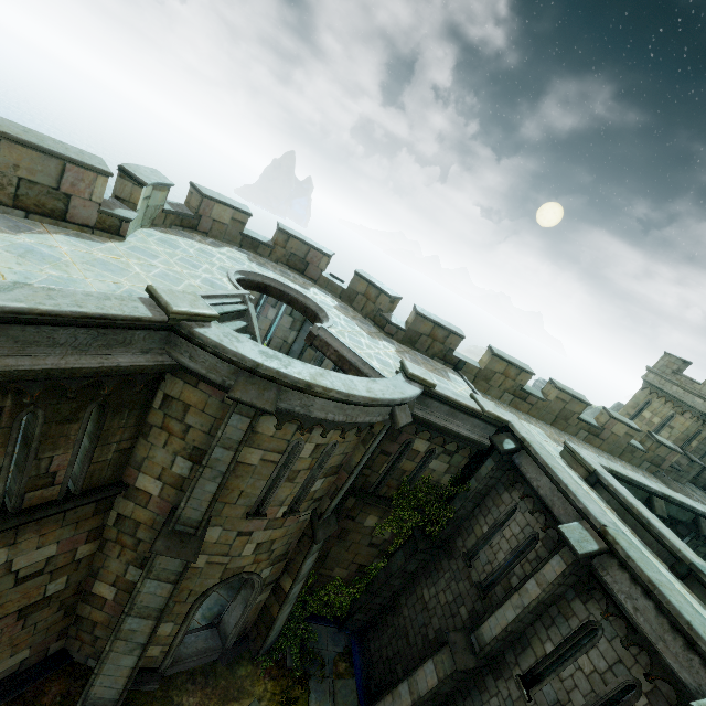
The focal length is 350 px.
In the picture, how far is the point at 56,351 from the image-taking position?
5262 mm

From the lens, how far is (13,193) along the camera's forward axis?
6652mm

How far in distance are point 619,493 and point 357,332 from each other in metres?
9.56

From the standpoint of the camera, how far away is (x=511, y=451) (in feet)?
35.3

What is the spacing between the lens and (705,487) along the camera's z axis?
22.0 m

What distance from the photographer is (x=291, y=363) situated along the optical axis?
7.17 m

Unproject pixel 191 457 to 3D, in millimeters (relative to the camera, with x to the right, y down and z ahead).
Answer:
(-3521, 2271, 7691)

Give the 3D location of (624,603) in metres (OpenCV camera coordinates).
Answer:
(5.49, 5.07, 7.13)

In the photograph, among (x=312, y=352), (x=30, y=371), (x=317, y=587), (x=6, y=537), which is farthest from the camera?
(x=312, y=352)

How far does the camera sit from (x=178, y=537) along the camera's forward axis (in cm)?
800

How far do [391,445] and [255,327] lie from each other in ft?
18.8

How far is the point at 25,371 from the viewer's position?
16.2 ft

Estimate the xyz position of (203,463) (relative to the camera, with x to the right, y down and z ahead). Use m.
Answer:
(-3.11, 2.31, 7.36)

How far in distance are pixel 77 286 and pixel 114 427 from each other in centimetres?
286

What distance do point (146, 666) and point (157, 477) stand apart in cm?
651

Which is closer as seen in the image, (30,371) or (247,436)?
(30,371)

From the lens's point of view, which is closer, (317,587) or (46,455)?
(46,455)

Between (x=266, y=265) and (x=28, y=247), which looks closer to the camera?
(x=28, y=247)

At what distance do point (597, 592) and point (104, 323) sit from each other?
11.2 metres

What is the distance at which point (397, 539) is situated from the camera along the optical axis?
42.9ft

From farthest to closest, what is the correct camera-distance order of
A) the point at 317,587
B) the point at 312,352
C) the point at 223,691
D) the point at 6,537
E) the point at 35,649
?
1. the point at 312,352
2. the point at 317,587
3. the point at 223,691
4. the point at 35,649
5. the point at 6,537

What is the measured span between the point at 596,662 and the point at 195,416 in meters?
9.80

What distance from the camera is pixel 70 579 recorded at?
8406mm
